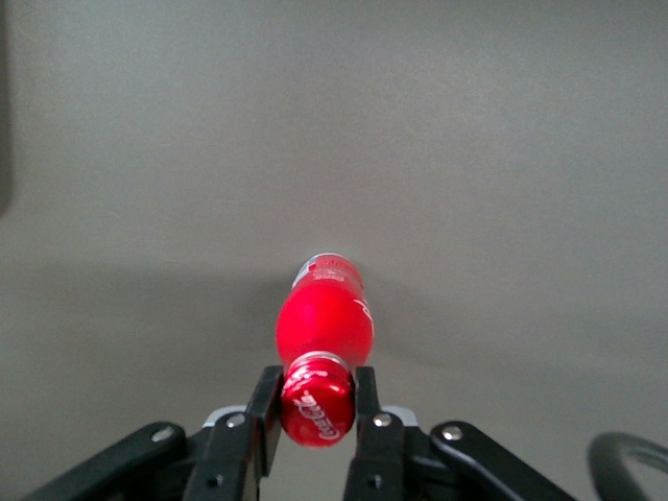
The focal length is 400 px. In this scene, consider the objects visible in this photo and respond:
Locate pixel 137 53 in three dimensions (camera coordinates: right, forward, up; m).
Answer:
(-0.146, 0.288, 0.143)

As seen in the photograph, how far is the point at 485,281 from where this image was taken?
314 millimetres

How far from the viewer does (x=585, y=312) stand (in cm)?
31.8

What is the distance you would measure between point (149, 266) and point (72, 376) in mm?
115

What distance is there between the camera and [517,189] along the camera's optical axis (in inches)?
11.94

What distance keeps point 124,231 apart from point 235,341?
0.121 metres

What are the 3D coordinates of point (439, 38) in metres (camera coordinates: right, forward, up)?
(0.073, 0.287, 0.153)

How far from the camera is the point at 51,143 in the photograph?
0.297m

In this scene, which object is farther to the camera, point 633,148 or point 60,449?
point 60,449

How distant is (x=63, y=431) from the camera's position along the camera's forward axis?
331mm

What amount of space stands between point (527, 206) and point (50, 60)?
0.368 m

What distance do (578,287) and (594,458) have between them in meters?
0.151

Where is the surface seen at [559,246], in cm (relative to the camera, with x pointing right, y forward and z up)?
(17.2, 31.0, 0.3)

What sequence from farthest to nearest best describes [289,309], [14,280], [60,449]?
[60,449] → [14,280] → [289,309]

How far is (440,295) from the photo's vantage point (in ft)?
1.034

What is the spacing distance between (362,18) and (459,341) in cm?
25.4

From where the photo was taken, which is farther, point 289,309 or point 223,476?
point 289,309

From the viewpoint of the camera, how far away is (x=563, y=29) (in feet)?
0.941

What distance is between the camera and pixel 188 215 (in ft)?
1.001

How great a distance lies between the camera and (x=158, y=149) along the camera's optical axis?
298 mm

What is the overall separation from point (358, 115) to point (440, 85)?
2.51 inches

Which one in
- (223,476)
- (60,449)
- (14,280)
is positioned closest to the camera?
(223,476)
